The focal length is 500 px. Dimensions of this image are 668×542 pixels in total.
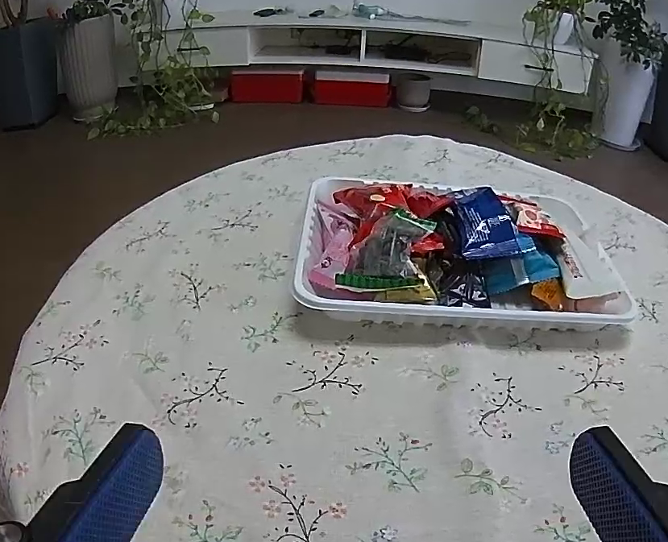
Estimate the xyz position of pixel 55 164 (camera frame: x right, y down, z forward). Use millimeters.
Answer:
(-1125, -435, 1755)

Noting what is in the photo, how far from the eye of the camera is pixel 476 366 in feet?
1.098

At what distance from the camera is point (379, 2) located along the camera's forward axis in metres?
2.060

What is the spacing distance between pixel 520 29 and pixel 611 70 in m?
0.458

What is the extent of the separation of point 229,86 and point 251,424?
2.154 m

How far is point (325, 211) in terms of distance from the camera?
456 mm

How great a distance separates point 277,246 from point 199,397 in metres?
0.181

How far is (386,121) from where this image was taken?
6.672 feet

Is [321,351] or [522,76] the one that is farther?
[522,76]

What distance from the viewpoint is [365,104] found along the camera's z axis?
2.169 m

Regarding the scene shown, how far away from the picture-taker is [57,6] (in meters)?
1.914

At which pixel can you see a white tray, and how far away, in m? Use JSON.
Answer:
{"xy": [466, 319], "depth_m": 0.360}

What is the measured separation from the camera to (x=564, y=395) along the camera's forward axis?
312 millimetres

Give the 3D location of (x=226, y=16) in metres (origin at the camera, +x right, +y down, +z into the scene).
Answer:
(-0.492, -1.142, 1.999)

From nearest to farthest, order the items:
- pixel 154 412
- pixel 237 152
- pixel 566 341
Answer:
pixel 154 412
pixel 566 341
pixel 237 152

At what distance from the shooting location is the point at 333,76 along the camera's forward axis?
210.9 centimetres

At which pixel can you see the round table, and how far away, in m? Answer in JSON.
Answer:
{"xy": [381, 539], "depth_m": 0.234}

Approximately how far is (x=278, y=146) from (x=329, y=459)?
165.5 cm

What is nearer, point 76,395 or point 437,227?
point 76,395
